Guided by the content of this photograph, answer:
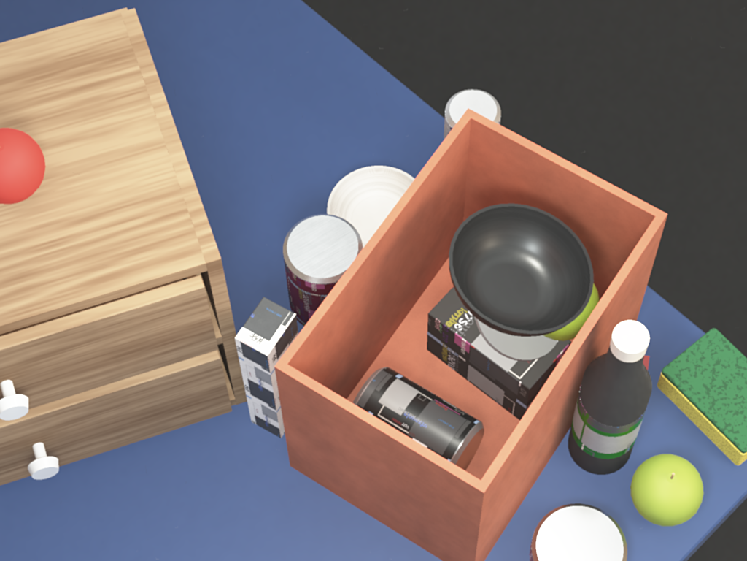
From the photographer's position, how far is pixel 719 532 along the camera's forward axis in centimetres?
220.6

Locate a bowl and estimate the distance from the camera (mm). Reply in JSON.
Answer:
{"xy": [520, 269], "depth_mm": 1443}

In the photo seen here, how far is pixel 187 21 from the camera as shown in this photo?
5.802 feet

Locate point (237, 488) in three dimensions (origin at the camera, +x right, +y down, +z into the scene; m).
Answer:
(-0.126, 0.193, 1.517)

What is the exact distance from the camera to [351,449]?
4.539 ft

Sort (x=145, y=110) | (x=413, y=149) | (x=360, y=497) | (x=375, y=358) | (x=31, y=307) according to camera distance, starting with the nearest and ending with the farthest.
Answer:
(x=31, y=307), (x=145, y=110), (x=360, y=497), (x=375, y=358), (x=413, y=149)

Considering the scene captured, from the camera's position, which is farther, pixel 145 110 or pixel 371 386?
pixel 371 386

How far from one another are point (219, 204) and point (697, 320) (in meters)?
0.943

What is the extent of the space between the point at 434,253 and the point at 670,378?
0.824ft

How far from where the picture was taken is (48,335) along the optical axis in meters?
1.298

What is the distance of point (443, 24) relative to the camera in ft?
8.552

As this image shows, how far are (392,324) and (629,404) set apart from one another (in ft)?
0.898

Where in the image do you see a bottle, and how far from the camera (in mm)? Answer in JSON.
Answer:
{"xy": [611, 402], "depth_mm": 1387}

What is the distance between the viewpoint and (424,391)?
1490mm

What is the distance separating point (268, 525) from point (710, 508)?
40.6 cm

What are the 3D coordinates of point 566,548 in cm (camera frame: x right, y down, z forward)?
(17.1, 23.7, 144.9)

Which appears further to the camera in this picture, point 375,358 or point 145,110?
point 375,358

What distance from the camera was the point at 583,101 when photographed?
99.77 inches

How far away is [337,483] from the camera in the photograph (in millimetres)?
1484
